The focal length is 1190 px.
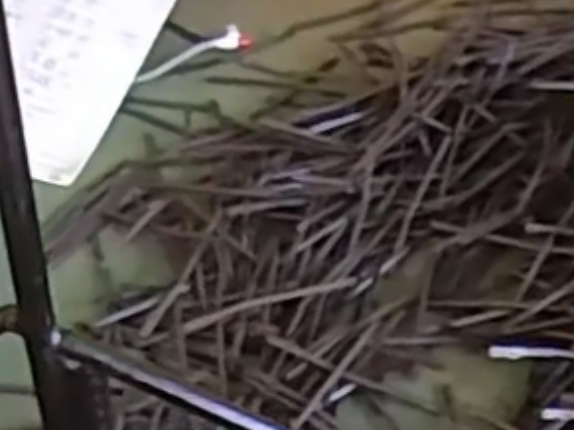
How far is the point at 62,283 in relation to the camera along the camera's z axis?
678mm

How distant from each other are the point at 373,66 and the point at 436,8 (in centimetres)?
10.3

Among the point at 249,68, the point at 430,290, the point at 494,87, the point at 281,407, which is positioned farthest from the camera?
the point at 249,68

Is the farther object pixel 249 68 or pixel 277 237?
pixel 249 68

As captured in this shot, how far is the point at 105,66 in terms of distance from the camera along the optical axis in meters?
0.809

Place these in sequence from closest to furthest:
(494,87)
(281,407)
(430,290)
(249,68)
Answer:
1. (281,407)
2. (430,290)
3. (494,87)
4. (249,68)

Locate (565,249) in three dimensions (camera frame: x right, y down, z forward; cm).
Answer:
(15.2, 1.9, 66.6)

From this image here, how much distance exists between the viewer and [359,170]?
0.716 m

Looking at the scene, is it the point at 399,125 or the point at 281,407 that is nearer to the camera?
the point at 281,407

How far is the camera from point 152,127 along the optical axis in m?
0.790

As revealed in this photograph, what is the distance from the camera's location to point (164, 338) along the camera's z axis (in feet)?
2.101

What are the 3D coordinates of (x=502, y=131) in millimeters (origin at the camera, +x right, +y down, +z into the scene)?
(128, -50, 725)

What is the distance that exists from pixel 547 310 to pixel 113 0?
0.383 m

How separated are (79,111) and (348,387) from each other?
0.284 metres

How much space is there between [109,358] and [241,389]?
0.263 m

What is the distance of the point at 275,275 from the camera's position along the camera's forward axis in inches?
26.61

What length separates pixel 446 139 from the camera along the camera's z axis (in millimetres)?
733

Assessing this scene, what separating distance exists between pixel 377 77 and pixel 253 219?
6.40 inches

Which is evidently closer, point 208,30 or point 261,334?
point 261,334

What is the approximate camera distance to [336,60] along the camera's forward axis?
84.3 centimetres

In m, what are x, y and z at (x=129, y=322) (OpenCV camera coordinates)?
(-0.087, 0.059, 0.646)

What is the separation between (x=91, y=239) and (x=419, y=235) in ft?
0.632

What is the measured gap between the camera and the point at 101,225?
71.0 cm
